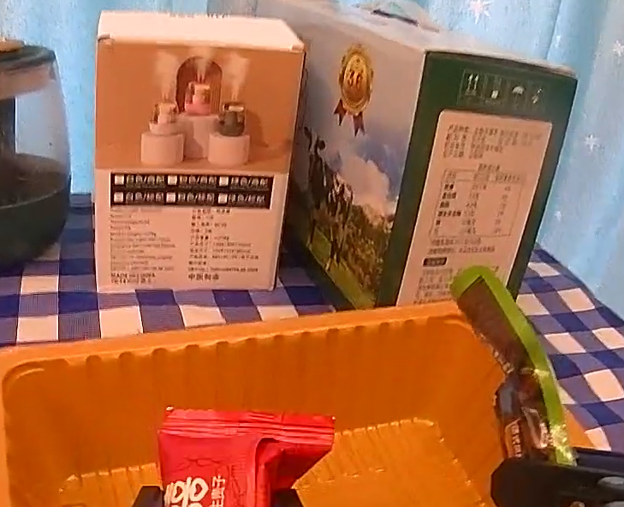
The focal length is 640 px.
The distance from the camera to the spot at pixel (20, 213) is 42.9 centimeters.
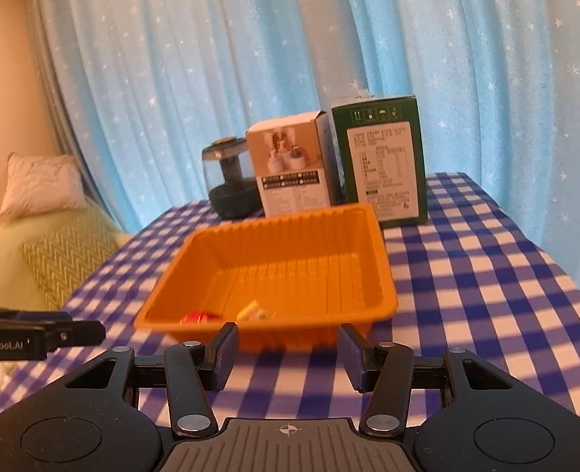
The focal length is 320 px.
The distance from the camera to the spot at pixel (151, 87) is 98.0 centimeters.
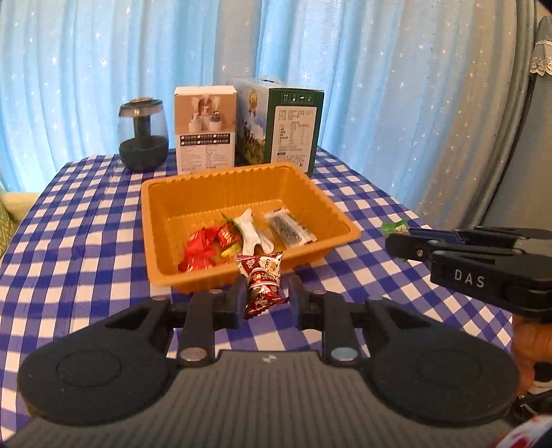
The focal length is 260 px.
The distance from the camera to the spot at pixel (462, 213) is 103.8 centimeters.
